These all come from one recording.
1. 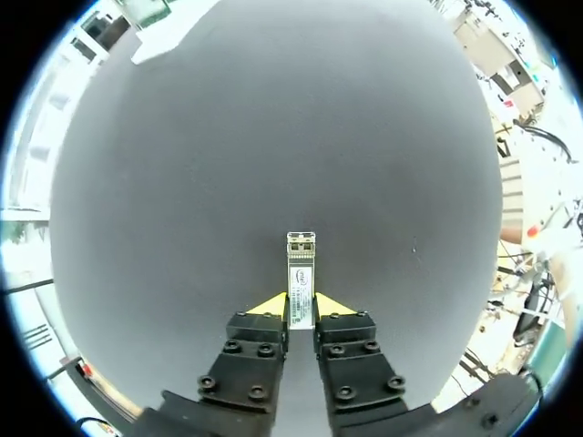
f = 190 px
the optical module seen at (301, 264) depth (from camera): 10.1 cm
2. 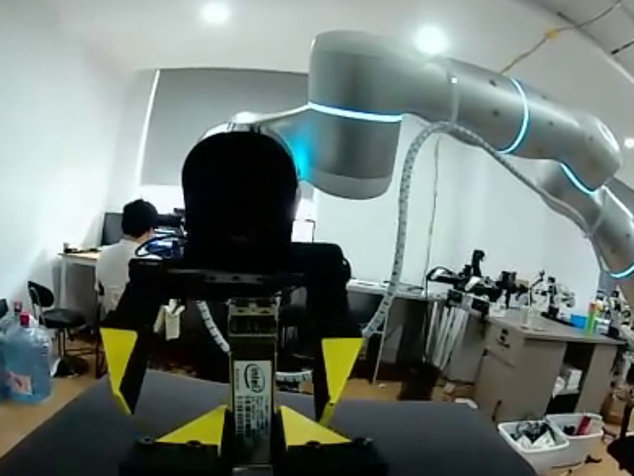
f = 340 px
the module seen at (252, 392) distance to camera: 10.8 cm
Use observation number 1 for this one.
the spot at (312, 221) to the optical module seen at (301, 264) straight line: 2.5 cm
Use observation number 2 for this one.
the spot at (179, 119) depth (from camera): 291.3 cm
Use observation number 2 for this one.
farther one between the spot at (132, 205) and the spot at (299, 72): The spot at (299, 72)
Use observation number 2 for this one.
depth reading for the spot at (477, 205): 301.9 cm
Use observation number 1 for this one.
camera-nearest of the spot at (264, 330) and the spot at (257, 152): The spot at (264, 330)
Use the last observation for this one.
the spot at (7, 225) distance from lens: 156.2 cm
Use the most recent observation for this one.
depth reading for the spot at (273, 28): 227.7 cm
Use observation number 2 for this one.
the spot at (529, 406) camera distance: 154.0 cm
